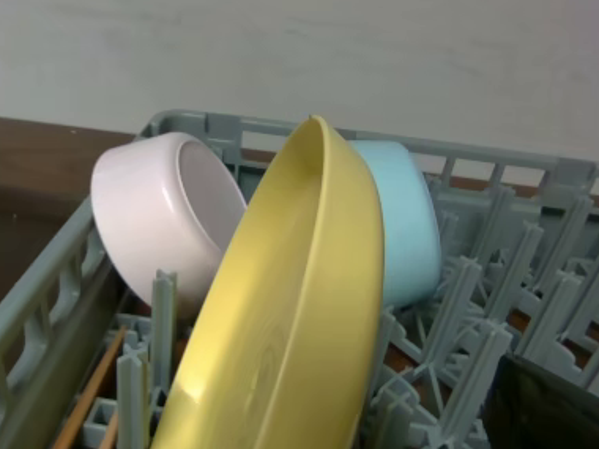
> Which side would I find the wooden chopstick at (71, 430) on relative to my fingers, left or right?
left
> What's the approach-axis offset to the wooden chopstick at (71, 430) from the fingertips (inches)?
4.6
